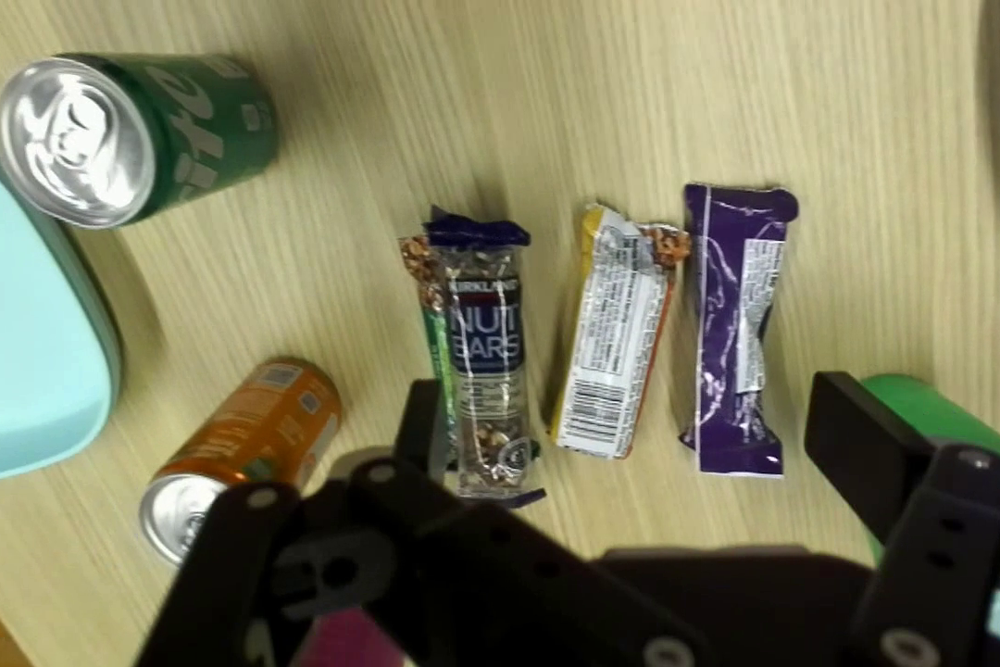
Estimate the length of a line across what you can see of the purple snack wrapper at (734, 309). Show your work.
Actual size ~ 13.3 cm
Edges: (725, 473), (741, 189)
Size in the image = sqrt((741 - 725)**2 + (473 - 189)**2) = 284 px
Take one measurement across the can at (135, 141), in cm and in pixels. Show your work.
Actual size ~ 5.6 cm
Edges: (135, 54), (135, 220)
Size in the image = 220 - 54 = 166 px
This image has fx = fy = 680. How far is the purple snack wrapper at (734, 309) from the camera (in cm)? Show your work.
Depth = focal length * actual size / size in the image = 680 * 13.3 / 284 = 31.8 cm
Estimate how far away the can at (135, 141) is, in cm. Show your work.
Depth = focal length * actual size / size in the image = 680 * 5.6 / 166 = 22.9 cm
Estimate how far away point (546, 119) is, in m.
0.302
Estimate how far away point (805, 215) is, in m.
0.308
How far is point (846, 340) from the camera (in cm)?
32.9
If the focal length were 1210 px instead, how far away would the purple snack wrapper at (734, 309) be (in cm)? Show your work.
Depth = focal length * actual size / size in the image = 1210 * 13.3 / 284 = 56.7 cm
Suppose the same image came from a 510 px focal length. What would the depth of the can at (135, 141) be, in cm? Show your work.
Depth = focal length * actual size / size in the image = 510 * 5.6 / 166 = 17.2 cm
